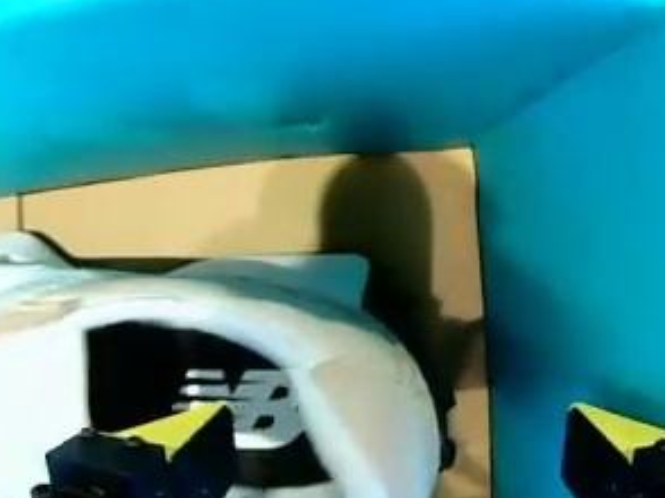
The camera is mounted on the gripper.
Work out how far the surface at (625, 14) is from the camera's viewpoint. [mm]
Around 68 millimetres
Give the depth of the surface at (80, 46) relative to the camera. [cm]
Around 7.4 centimetres
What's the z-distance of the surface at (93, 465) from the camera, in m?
Around 0.071 metres
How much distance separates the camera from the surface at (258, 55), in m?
Around 0.090 metres
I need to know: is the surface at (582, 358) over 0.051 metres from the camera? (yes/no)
Yes
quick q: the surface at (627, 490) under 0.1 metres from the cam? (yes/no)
Yes
